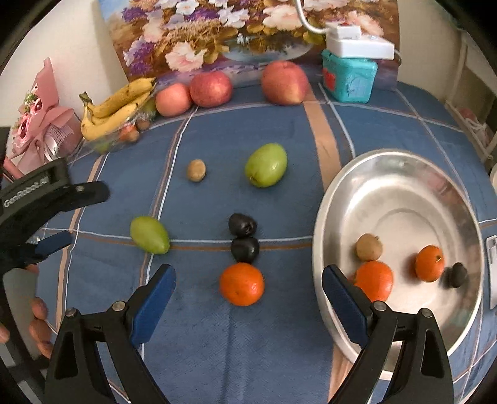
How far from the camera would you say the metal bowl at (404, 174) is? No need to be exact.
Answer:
Estimated at 6 in.
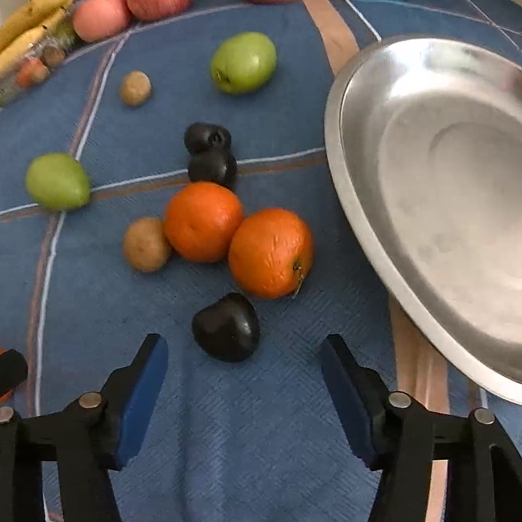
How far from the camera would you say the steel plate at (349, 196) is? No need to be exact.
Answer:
Estimated at 4 in.
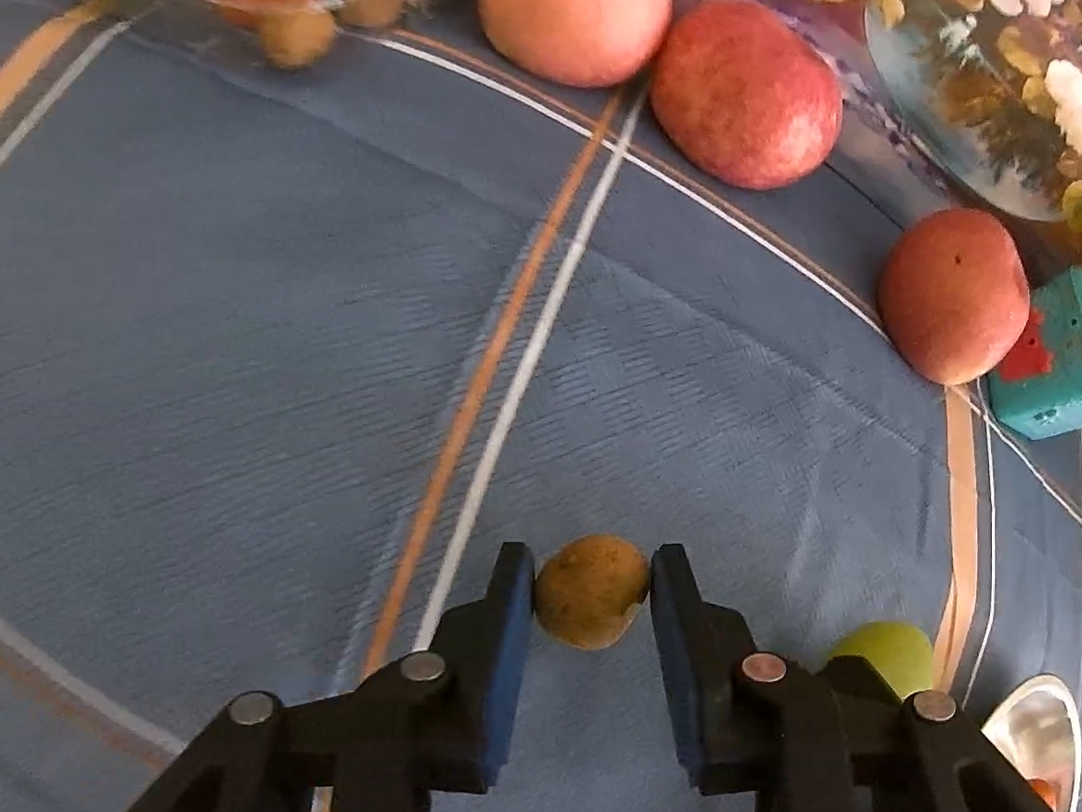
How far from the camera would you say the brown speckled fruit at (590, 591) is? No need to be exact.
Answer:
Estimated at 4 in.
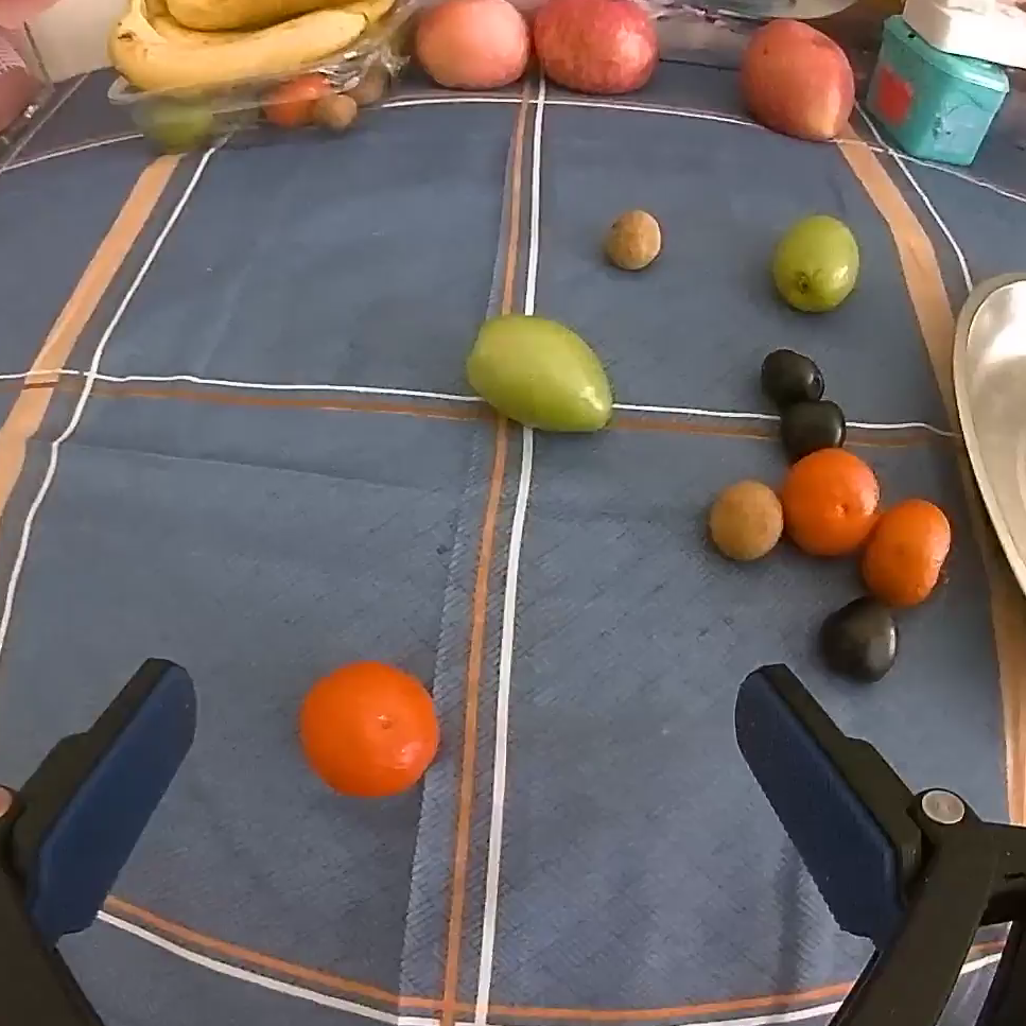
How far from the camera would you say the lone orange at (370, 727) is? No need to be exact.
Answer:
Estimated at 6 in.
